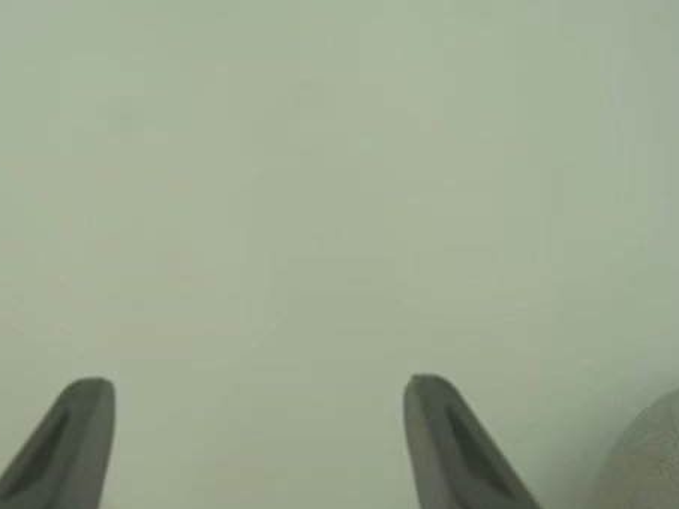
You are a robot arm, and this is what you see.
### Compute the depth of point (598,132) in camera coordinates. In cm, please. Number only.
45.6

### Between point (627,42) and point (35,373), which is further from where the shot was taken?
point (35,373)

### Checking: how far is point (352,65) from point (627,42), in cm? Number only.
15.2

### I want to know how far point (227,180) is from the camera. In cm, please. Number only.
48.0

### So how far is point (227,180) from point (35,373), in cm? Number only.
21.4

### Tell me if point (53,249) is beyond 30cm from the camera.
Yes

